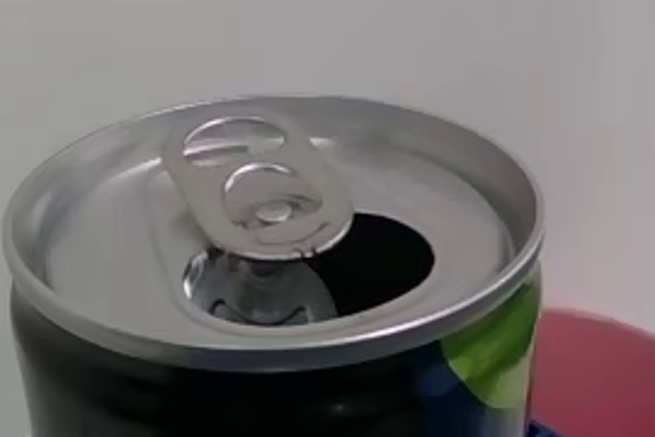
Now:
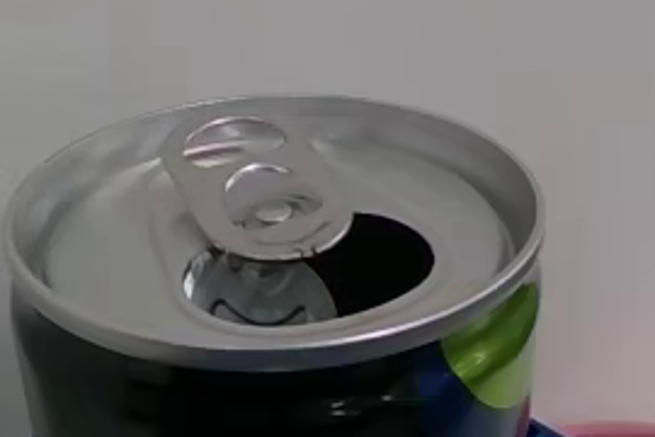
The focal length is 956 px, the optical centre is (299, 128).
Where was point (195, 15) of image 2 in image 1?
out of view
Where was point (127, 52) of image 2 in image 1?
out of view
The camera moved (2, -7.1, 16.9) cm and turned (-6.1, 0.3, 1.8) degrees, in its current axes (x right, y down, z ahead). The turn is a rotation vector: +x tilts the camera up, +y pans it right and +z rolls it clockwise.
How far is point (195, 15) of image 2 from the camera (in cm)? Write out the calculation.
Match in image 1: out of view, so can't triangulate
Depth by eye: about 16.9 cm
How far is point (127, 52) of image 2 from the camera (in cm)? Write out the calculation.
Match in image 1: out of view, so can't triangulate
Depth by eye: about 16.3 cm
